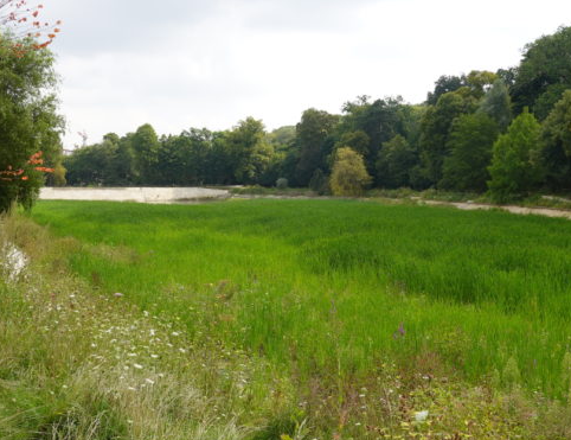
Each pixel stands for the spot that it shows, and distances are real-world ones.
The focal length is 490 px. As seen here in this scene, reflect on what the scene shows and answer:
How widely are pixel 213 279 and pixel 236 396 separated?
18.3ft

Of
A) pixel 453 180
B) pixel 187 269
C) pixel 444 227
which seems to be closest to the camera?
pixel 187 269

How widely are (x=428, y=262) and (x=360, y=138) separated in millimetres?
64838

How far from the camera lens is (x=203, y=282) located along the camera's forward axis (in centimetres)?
942

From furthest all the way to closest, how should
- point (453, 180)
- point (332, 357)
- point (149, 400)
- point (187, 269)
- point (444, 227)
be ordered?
point (453, 180), point (444, 227), point (187, 269), point (332, 357), point (149, 400)

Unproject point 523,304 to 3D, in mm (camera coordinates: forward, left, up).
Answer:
(8113, -3654, -1300)

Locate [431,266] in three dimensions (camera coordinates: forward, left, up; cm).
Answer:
(1074, -303, -96)

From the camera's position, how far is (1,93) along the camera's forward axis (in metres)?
17.6

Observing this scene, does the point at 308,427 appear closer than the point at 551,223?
Yes

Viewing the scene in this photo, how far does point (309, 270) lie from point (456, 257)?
11.7 ft

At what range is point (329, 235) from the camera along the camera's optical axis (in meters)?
17.6

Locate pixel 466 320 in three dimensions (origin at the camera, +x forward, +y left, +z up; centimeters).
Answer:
(697, -241, -136)

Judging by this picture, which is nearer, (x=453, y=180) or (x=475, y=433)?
(x=475, y=433)

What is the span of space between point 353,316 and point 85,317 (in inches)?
144

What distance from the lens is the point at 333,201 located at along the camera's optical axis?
5249 cm

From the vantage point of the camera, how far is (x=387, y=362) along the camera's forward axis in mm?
5296

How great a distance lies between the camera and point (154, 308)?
7000 millimetres

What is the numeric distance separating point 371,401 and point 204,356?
6.31 feet

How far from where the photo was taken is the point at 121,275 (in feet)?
30.9

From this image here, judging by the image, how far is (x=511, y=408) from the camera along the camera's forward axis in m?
4.17

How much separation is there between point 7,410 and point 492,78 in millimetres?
75244

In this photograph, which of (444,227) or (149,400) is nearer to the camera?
(149,400)

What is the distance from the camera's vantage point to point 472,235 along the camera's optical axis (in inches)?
654
